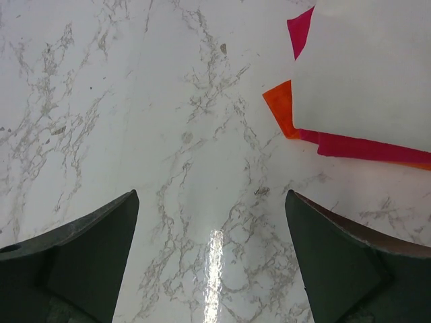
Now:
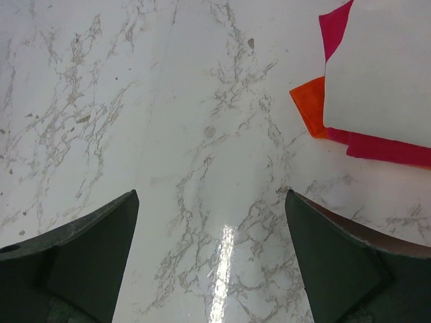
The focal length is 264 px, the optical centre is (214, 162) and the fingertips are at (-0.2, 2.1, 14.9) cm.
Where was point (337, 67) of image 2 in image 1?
[302, 70]
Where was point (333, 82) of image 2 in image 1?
[298, 84]
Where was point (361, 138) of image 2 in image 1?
[329, 137]
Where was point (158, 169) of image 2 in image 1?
[137, 177]
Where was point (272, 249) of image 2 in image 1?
[253, 250]
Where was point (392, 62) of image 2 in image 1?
[352, 64]
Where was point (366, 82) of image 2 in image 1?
[329, 83]
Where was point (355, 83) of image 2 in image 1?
[319, 84]
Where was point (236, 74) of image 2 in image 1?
[210, 79]
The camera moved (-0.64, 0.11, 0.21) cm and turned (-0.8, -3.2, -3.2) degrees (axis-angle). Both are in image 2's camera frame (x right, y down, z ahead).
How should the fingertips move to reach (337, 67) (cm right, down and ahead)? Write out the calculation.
Match in image 1: (302, 70)
Lens distortion: small
Corrected for the turn = (302, 70) rotated by (0.8, 3.2, 3.2) degrees = (324, 69)
Parallax in x = 324 − 337 = -13 px
Pixels from centre = 324 − 214 = 110 px
Depth = (focal length × move right − pixels from centre × move ahead) / parallax = (264 × (-0.64) − 110 × 0.21) / (-13) = (-168.96 − 23.1) / (-13) = -192.06 / (-13) = 14.8 cm
Right of the camera = (x − centre x) × depth / focal length = (337 − 214) × 14.8 / 264 = 6.9 cm
Down from the camera = (y − centre y) × depth / focal length = (67 − 162) × 14.8 / 264 = -5.3 cm
From the fingertips = (right, down, depth) − fingertips = (6.9, -5.3, 14.8) − (-0.2, 2.1, 14.9) = (7.1, -7.4, -0.1) cm
Between the fingers? no
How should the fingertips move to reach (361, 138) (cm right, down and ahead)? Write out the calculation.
Match in image 1: (329, 137)
Lens distortion: small
Corrected for the turn = (329, 137) rotated by (0.8, 3.2, 3.2) degrees = (349, 140)
Parallax in x = 349 − 361 = -12 px
Pixels from centre = 349 − 214 = 135 px
Depth = (focal length × move right − pixels from centre × move ahead) / parallax = (264 × (-0.64) − 135 × 0.21) / (-12) = (-168.96 − 28.35) / (-12) = -197.31 / (-12) = 16.4 cm
Right of the camera = (x − centre x) × depth / focal length = (361 − 214) × 16.4 / 264 = 9.1 cm
Down from the camera = (y − centre y) × depth / focal length = (138 − 162) × 16.4 / 264 = -1.5 cm
From the fingertips = (right, down, depth) − fingertips = (9.1, -1.5, 16.4) − (-0.2, 2.1, 14.9) = (9.3, -3.6, 1.5) cm
Between the fingers? no
